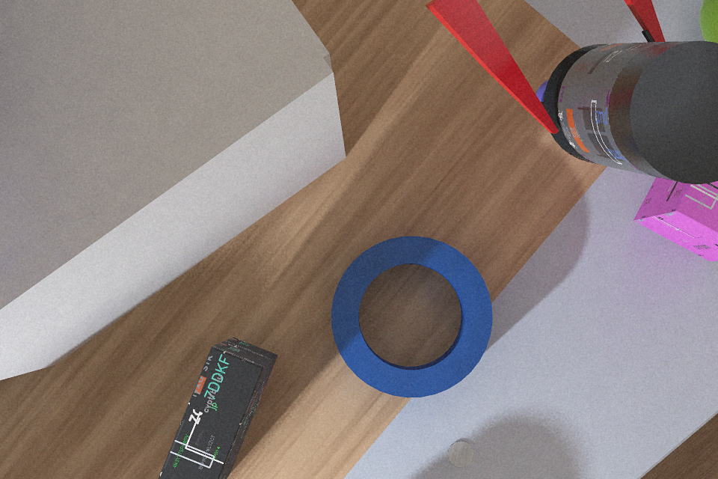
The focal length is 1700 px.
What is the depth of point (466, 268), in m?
1.214
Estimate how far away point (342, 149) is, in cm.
116.9
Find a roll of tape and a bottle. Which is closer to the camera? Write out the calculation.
Roll of tape: at (461, 346), depth ≈ 121.2 cm
Bottle: at (639, 108), depth ≈ 89.8 cm
Comparison: 89.8 < 121.2
Answer: bottle
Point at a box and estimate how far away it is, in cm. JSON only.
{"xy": [219, 412], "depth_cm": 107.6}
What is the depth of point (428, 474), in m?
1.258
